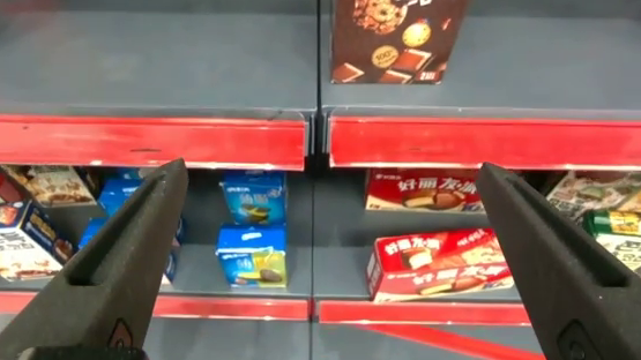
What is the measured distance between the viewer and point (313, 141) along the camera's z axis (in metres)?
0.29

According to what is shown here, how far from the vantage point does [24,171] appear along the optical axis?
23.97 inches

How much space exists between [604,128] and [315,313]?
0.47 meters

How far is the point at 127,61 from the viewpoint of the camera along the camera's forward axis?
310mm

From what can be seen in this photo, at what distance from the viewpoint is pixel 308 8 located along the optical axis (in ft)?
1.19

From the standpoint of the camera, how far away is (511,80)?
0.30 metres

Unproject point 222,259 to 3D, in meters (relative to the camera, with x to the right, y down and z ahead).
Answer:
(-0.137, 0.110, 0.518)

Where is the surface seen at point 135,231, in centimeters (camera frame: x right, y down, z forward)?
(-4.3, 1.2, 8.6)

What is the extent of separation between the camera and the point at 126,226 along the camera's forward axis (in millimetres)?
88

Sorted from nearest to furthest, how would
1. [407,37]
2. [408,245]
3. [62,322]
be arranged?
[62,322]
[407,37]
[408,245]

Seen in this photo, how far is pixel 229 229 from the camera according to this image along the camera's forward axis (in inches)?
20.45

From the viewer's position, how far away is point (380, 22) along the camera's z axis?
25.4cm

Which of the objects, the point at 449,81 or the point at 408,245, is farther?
the point at 408,245

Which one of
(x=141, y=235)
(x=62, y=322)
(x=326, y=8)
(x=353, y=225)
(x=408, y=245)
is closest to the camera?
(x=62, y=322)

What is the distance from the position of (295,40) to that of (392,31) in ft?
0.34

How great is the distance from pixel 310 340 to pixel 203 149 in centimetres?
73.0

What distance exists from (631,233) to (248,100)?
1.710 ft

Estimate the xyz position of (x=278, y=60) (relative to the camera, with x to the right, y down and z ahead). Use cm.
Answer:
(-3.5, -10.0, 31.5)

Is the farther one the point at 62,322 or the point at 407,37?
the point at 407,37

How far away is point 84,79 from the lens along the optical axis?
296 mm

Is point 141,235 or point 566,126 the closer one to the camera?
point 141,235

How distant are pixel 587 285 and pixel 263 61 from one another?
0.927 feet

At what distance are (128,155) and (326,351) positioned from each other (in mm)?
742
